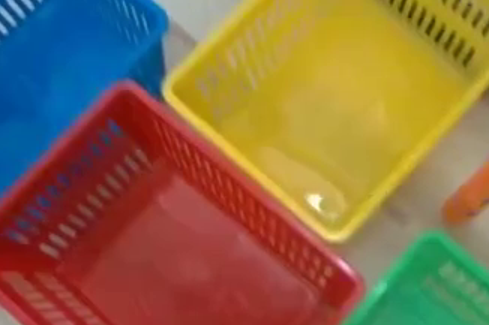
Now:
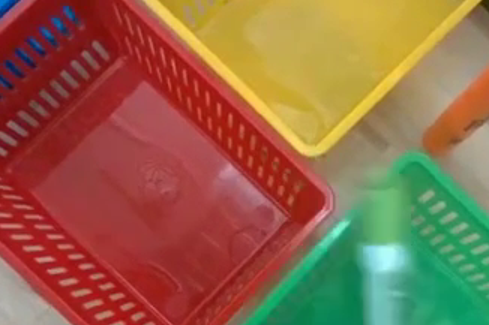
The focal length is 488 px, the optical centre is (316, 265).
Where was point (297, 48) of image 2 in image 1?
[318, 138]
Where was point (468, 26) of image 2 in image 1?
[482, 107]
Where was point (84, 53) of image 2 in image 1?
[127, 159]
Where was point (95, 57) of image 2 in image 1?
[136, 162]
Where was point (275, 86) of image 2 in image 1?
[298, 173]
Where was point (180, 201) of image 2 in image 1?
[215, 285]
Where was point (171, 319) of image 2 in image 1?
out of view
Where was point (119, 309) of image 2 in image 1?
out of view
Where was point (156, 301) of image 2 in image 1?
out of view
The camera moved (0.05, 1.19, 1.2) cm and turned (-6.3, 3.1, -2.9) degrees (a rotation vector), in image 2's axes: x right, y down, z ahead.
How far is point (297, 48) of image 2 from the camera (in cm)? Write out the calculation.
Match in image 1: (318, 138)
Lens distortion: small
Corrected for the turn = (318, 138) rotated by (6.3, -3.1, 2.9) degrees = (299, 78)
Parallax in y = 78 - 48 = 30 px
Pixels from centre = 78 - 265 = -187 px
Depth = (focal length * move down - pixels from centre * move ahead) / parallax = (488 * 1.19 - (-187) * 1.2) / 30 = (580.72 - (-224.4)) / 30 = 805.12 / 30 = 26.8 cm
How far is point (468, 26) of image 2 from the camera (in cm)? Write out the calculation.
Match in image 1: (482, 107)
Lens distortion: small
Corrected for the turn = (482, 107) rotated by (6.3, -3.1, 2.9) degrees = (469, 57)
Parallax in y = 57 - 26 = 31 px
Pixels from centre = 57 - 265 = -208 px
Depth = (focal length * move down - pixels from centre * move ahead) / parallax = (488 * 1.19 - (-208) * 1.2) / 31 = (580.72 - (-249.6)) / 31 = 830.32 / 31 = 26.8 cm
